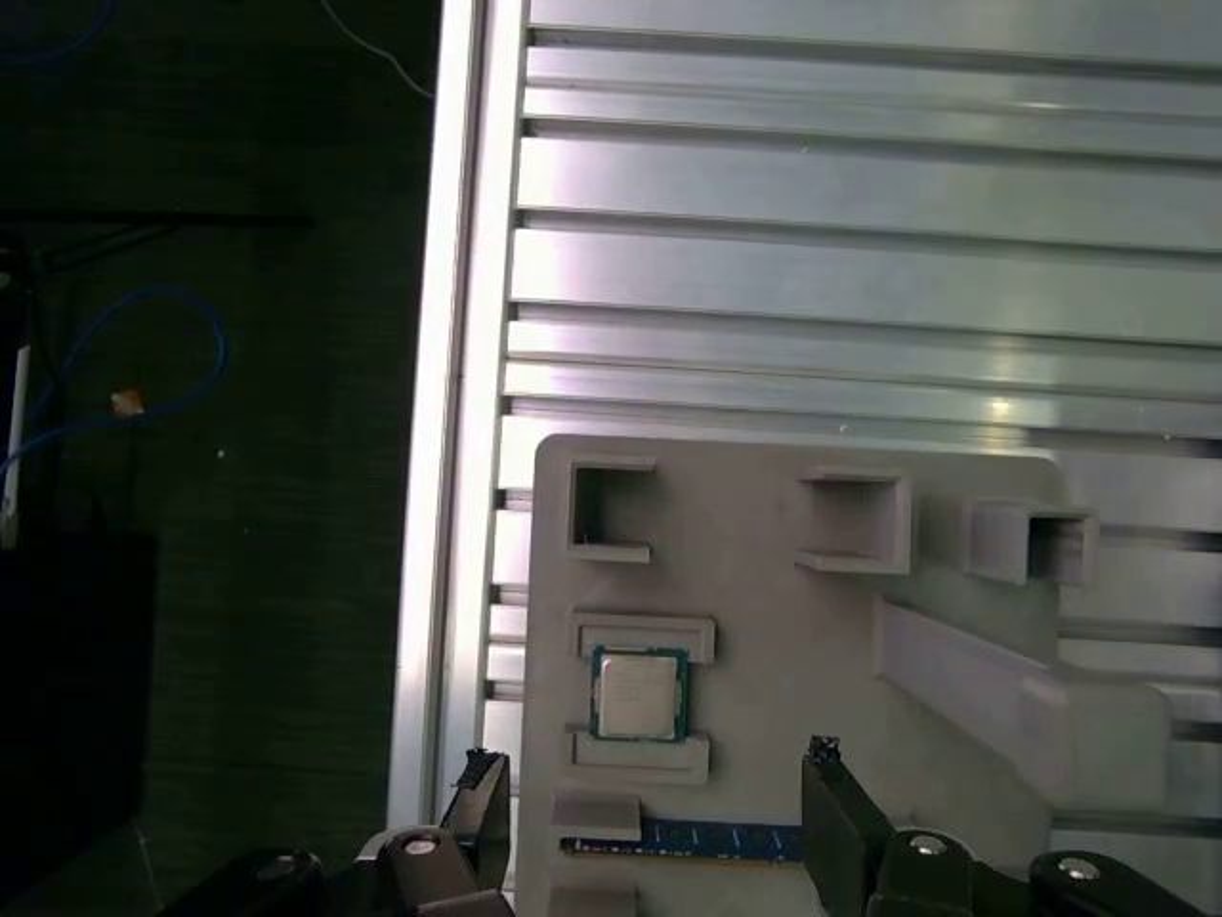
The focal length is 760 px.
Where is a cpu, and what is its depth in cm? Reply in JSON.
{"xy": [638, 692], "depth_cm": 29.7}
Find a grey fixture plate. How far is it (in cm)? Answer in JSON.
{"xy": [764, 629], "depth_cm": 31.1}
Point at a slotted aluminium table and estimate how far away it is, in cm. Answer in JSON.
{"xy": [823, 249], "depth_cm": 32.2}
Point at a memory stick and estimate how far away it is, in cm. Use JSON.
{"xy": [715, 837], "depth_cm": 29.7}
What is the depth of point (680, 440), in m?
0.31
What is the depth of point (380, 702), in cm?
116.3
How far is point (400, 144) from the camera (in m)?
1.18
